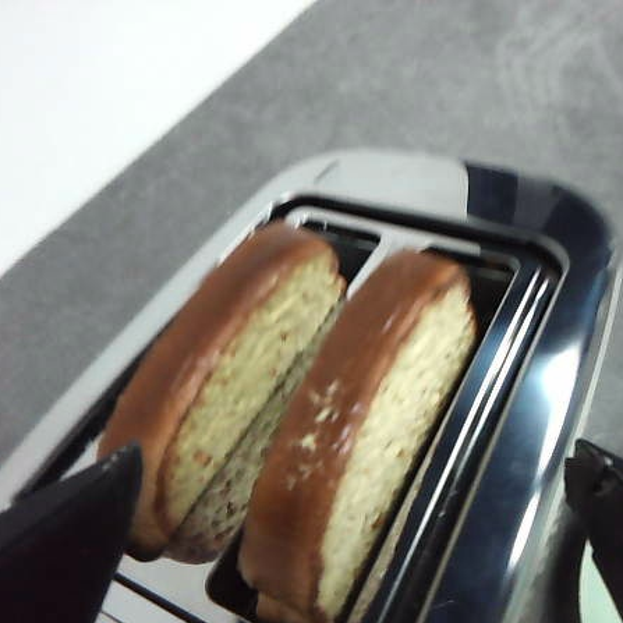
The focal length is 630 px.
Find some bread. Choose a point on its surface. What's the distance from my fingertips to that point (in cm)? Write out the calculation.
Where the fingertips would meet: pixel (356, 462), depth ≈ 13.3 cm
Bread: pixel (364, 410), depth ≈ 14.2 cm
Forward = object depth − fingertip depth = 14.2 − 13.3 = 0.9 cm
Right of the fingertips ≈ 0.2 cm
Down from the fingertips ≈ -1.0 cm
Straight-line distance = √(forward² + right² + down²) = √(0.9² + 0.2² + (-1.0)²) = 1.4 cm
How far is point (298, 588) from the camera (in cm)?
14.2
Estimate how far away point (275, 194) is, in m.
0.28
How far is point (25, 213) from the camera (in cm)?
58.6
